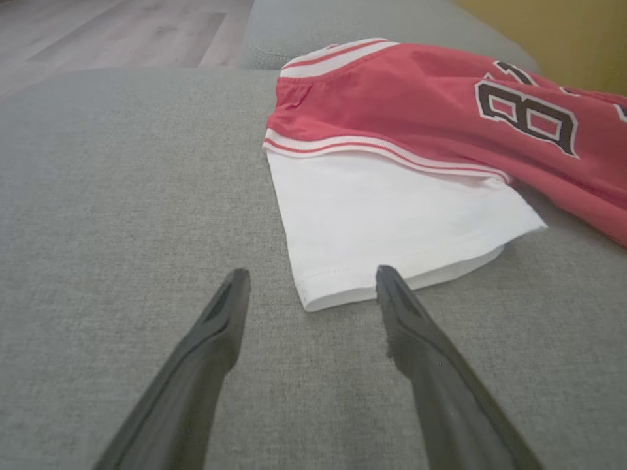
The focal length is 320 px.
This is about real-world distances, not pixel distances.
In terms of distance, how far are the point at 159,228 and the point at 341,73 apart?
155mm

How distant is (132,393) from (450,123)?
0.700ft

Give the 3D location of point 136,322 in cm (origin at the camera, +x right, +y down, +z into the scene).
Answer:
(-7.6, 3.8, 13.5)

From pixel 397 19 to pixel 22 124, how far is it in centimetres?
59.8

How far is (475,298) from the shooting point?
0.151 metres

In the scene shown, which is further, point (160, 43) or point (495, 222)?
point (160, 43)

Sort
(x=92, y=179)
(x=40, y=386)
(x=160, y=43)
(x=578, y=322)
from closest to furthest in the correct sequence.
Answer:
1. (x=40, y=386)
2. (x=578, y=322)
3. (x=92, y=179)
4. (x=160, y=43)

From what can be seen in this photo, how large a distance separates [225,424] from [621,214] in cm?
22.5

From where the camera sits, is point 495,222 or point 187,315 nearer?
point 187,315

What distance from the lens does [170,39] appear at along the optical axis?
1.557m

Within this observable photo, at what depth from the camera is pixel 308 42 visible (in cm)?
51.9

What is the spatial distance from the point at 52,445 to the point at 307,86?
0.778ft

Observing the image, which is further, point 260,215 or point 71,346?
point 260,215

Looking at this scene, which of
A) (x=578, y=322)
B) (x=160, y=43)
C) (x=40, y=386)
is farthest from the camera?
(x=160, y=43)

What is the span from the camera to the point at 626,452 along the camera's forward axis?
11.4cm

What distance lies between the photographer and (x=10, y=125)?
0.248 meters

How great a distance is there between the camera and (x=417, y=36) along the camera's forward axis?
552mm

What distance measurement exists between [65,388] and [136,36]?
1934mm

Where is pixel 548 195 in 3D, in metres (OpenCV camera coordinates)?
(0.134, -0.023, 0.182)

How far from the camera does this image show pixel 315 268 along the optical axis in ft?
0.502

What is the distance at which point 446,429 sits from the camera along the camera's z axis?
6.2 cm

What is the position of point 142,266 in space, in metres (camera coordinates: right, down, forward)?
(-0.083, 0.015, 0.153)

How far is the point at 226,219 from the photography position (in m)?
0.176
